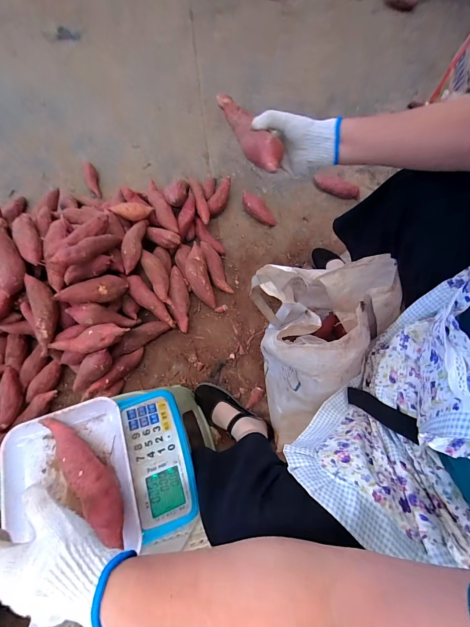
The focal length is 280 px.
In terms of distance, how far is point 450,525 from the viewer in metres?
0.334

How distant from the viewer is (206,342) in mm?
877

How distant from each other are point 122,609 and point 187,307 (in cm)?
70.5

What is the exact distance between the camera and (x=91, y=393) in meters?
0.746

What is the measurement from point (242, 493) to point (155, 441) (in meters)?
0.190

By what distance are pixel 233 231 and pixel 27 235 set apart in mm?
638

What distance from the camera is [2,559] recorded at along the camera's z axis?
25.0 centimetres

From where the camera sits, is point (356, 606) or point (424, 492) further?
point (424, 492)

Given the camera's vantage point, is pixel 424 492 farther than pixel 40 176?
No

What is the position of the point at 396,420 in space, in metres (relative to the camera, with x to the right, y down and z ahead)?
(0.238, 0.157, 0.407)

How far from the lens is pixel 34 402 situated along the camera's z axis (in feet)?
2.540

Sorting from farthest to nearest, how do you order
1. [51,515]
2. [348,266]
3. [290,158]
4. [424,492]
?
[348,266] > [290,158] > [424,492] > [51,515]

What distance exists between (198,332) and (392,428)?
1.995 ft

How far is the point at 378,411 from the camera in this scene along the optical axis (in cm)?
43.9

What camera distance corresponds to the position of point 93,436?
0.448 m

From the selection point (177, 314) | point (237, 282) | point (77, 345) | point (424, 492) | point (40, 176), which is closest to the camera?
point (424, 492)

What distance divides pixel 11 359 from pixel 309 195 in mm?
1211

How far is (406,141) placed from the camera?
400 mm

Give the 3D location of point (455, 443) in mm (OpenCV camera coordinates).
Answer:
(189, 111, 237)

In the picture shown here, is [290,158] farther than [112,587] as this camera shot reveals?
Yes

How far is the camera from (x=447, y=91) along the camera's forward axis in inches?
44.36

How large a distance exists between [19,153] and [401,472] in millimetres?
1655

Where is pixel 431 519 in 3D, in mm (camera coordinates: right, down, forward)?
(223, 234, 315)
